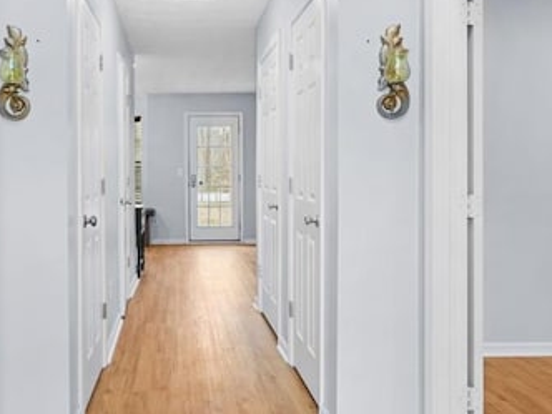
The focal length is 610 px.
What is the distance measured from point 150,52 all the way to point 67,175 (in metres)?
4.15

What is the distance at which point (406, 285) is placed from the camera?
9.02 feet

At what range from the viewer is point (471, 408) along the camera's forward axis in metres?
2.66

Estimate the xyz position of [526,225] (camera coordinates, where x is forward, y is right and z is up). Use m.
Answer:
(4.24, 1.61, -0.11)

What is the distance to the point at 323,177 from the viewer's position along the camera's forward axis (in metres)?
2.98

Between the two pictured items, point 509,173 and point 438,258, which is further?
point 509,173

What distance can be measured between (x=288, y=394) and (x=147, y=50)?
4183 millimetres

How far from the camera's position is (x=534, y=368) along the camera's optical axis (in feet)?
13.3

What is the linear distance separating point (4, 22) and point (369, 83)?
160cm

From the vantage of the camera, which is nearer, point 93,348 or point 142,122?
point 93,348

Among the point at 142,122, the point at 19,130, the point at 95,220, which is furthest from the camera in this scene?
the point at 142,122

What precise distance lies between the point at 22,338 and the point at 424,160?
1.87 metres

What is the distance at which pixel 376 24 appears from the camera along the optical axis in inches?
106

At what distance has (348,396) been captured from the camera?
273cm

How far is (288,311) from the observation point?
160 inches

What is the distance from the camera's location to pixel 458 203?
103 inches

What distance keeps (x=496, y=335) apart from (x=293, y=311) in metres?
1.38

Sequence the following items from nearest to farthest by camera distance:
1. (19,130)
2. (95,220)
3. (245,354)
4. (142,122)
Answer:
(19,130) → (95,220) → (245,354) → (142,122)

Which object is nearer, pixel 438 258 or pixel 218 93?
pixel 438 258

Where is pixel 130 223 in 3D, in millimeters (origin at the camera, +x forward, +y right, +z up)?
(5819, -1427, -162)

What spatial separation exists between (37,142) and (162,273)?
4871mm

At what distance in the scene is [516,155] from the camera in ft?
13.8

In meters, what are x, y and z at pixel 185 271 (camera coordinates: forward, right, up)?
(7.36, -1.12, -0.79)
